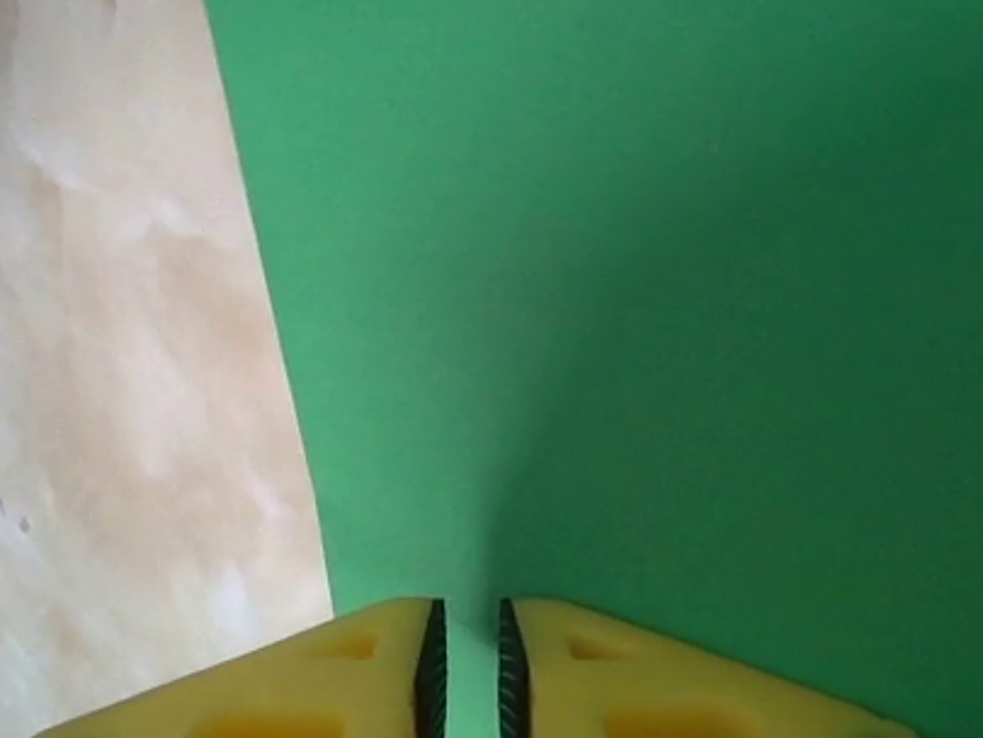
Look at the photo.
I need to move sideways to line up with the green paper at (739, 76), and the move is 0.018 m right.
The up/down offset of the green paper from the tool axis, in the gripper's frame, is 0.057 m up.
The green paper has a depth from the camera of 0.066 m.
